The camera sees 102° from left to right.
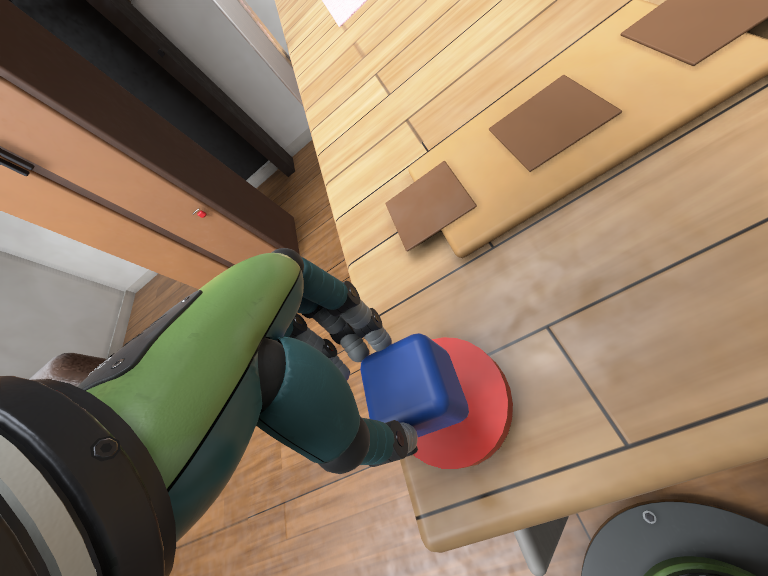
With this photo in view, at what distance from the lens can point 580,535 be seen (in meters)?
0.842

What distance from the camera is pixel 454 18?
0.496 metres

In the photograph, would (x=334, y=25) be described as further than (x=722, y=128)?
Yes

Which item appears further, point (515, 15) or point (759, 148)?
point (515, 15)

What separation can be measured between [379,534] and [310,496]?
0.357 metres

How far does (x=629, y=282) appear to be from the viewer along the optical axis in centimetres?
23.0

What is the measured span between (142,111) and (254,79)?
97.1 centimetres

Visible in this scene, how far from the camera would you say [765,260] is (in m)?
0.196

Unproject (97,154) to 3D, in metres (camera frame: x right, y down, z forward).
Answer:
(-1.149, -0.535, 1.246)

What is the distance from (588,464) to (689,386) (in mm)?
78

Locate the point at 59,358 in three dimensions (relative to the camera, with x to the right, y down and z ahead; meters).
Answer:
(-1.898, 0.412, 1.818)

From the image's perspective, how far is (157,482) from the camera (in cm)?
5.8

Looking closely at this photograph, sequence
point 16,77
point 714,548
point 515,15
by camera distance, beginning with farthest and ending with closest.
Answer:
point 16,77 > point 714,548 > point 515,15

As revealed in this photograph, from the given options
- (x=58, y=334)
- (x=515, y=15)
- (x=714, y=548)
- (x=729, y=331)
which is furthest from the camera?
(x=58, y=334)

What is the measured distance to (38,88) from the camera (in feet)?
3.520

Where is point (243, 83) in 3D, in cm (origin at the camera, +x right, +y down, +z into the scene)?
(-98.2, -142.9, 217.2)

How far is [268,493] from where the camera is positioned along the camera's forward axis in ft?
4.690

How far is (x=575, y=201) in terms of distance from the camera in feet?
0.904

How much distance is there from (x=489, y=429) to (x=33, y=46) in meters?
1.924

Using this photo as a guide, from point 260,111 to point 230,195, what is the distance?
1028 mm

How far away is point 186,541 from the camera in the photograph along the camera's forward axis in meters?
1.577

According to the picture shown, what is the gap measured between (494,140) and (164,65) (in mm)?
2331

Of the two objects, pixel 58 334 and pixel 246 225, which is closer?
pixel 246 225
